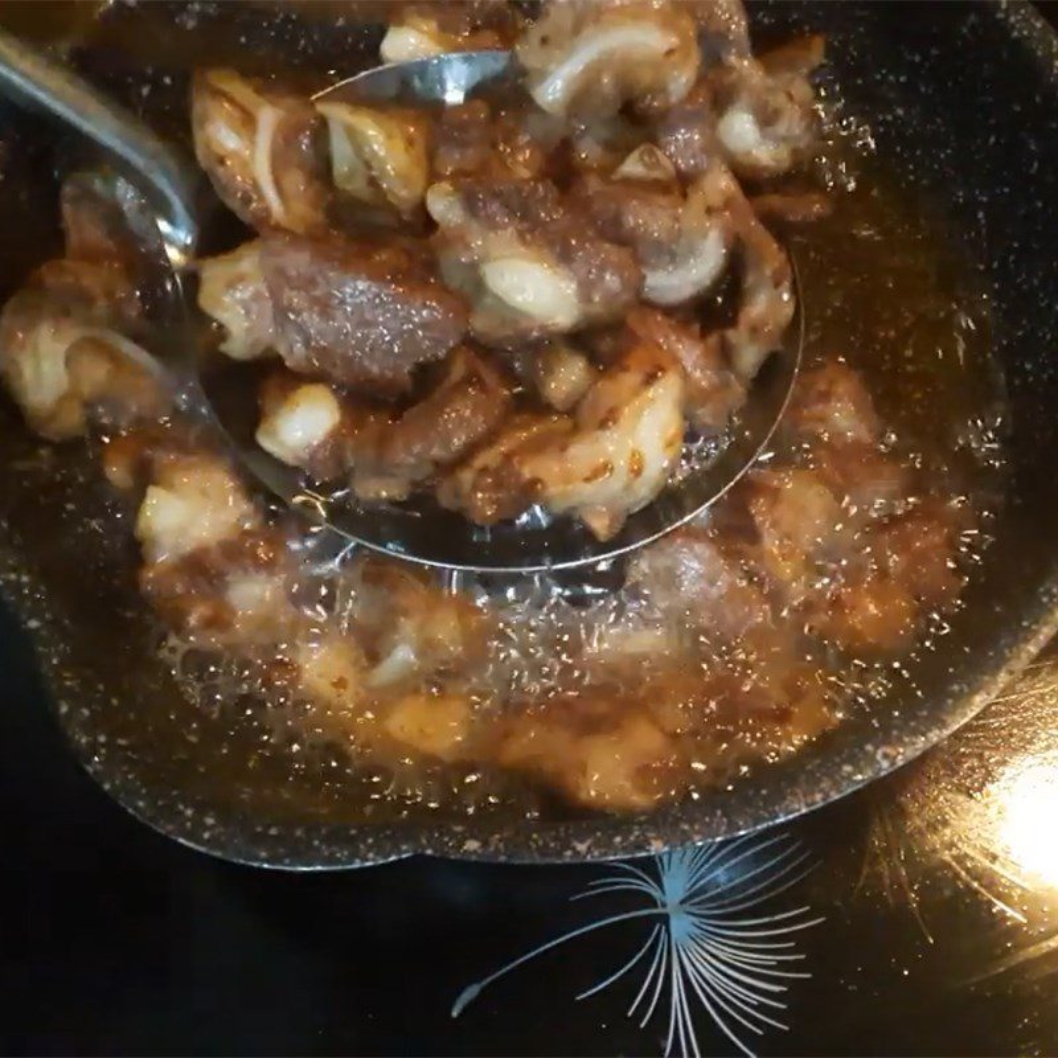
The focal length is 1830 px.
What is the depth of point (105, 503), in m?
0.367
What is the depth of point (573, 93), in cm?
36.3
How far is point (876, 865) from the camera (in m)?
0.363
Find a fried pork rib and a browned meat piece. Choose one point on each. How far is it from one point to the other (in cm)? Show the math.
Fried pork rib: pixel (333, 307), depth ≈ 34.2 cm
Browned meat piece: pixel (378, 433), depth ≈ 34.6 cm
Gap across the image ≈ 2.5 cm
Depth gap = 34.6 − 34.2 = 0.4 cm
Straight-line distance = √(gap across the image² + depth gap²) = √(2.5² + 0.4²) = 2.5 cm
